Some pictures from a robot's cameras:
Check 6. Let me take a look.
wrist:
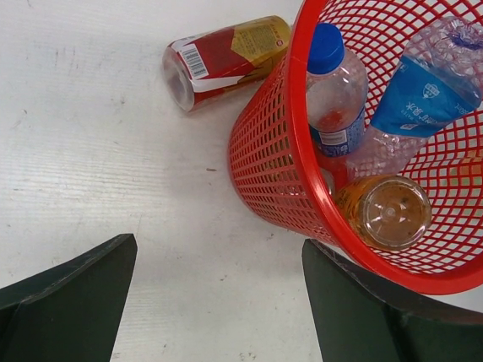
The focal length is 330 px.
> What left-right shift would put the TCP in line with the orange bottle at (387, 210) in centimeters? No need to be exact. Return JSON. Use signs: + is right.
{"right_cm": 13}
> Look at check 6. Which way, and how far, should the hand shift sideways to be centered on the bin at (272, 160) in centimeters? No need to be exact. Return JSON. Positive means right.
{"right_cm": 4}
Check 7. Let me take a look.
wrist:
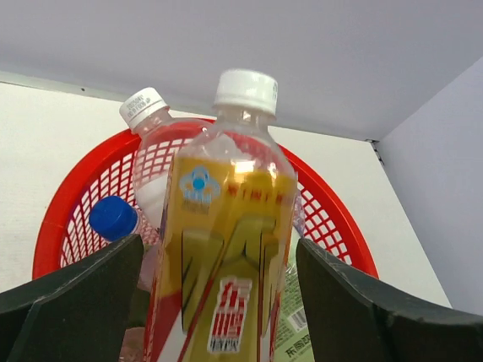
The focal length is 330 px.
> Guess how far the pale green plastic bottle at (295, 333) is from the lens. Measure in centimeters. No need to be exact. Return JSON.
{"estimate_cm": 22}
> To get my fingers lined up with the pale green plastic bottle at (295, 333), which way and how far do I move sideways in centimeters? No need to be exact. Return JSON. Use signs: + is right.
{"right_cm": 5}
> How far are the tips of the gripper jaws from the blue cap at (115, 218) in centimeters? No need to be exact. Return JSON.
{"estimate_cm": 10}
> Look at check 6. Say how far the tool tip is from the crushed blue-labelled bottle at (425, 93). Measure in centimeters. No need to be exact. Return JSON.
{"estimate_cm": 25}
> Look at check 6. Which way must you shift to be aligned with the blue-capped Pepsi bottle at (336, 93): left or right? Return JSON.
{"estimate": "right"}
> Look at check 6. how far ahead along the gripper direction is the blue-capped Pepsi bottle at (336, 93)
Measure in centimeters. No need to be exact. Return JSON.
{"estimate_cm": 15}
